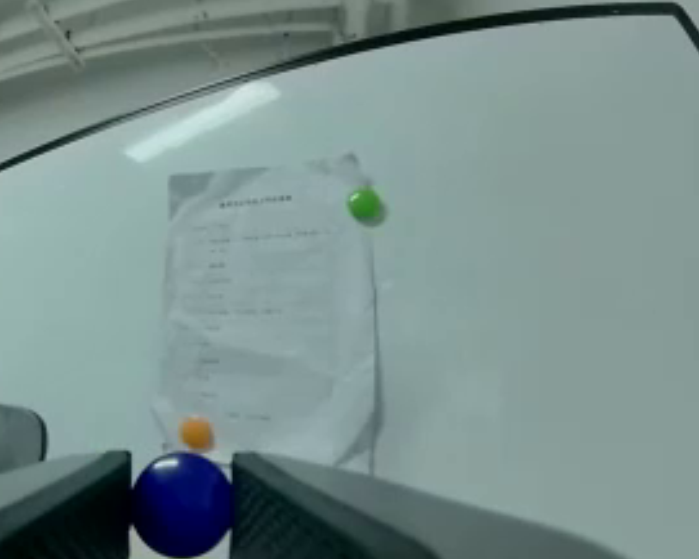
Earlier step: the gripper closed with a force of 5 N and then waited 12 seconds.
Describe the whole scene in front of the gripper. A dark gripper holds a round blue object in front of a white board with a dark edge. A creased sheet of printed paper is on the board, with a green round piece near its top right and an orange one near its bottom left. Pale beams or pipes can be seen above the board.
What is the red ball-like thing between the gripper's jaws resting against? It's blue, not red, and it's held between the jaws.
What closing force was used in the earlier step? 5 N
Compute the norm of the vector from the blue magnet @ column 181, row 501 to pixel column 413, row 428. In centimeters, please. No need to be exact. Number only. 25
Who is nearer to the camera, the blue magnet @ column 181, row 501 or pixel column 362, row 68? blue magnet @ column 181, row 501
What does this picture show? It shows a gripper holding a shiny blue round object near a whiteboard with a printed sheet on it.
